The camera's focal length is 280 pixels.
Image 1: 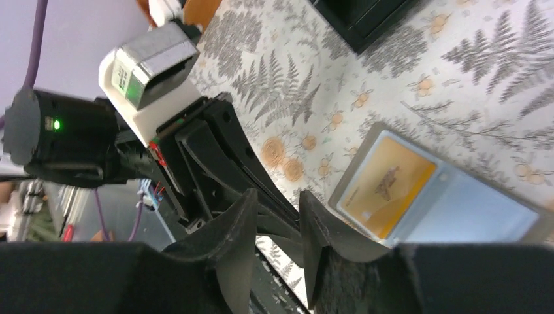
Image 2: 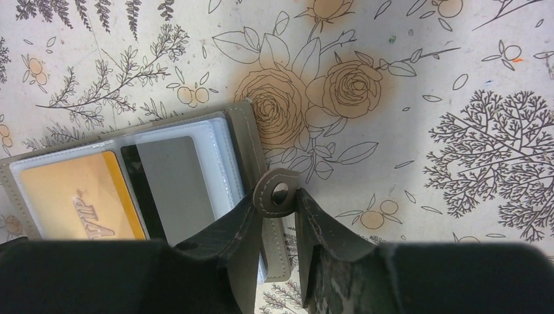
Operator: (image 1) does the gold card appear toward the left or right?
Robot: right
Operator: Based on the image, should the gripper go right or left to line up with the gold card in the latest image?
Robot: left
